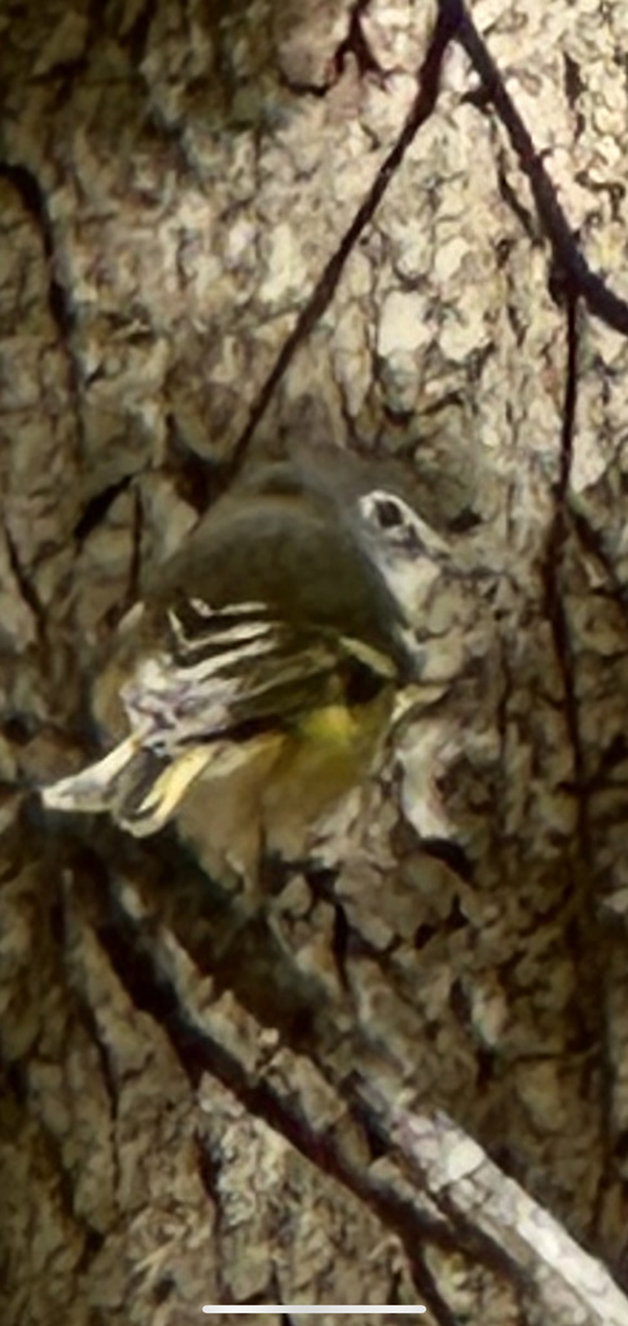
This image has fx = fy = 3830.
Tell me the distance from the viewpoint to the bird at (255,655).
About 75 centimeters.

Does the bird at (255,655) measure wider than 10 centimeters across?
No.

